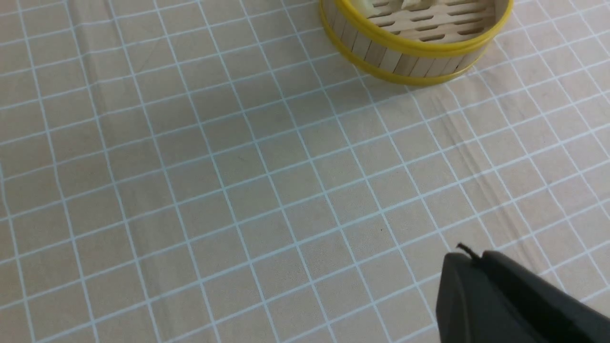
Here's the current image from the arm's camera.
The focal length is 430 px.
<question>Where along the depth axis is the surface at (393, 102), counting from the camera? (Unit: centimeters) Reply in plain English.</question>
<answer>The depth is 50 centimetres.</answer>
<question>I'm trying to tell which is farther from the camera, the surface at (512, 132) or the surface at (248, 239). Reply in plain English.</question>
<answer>Farther: the surface at (512, 132)</answer>
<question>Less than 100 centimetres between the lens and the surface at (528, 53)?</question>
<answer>Yes</answer>
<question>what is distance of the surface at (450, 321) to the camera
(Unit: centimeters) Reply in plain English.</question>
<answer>The surface at (450, 321) sits about 11 centimetres away.</answer>
